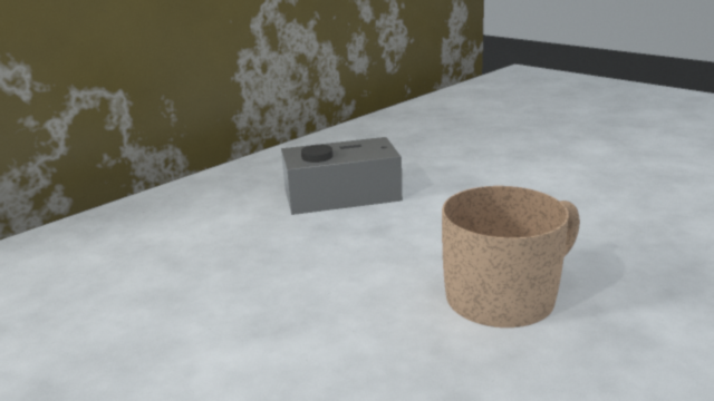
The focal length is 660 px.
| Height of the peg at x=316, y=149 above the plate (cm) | 0.8 |
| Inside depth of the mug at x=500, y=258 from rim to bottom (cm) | 7.3 |
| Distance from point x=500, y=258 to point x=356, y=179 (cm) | 24.7 |
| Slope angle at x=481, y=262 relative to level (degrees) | 89 |
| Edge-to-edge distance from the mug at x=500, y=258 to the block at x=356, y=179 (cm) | 15.4 |
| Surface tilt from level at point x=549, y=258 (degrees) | 89 |
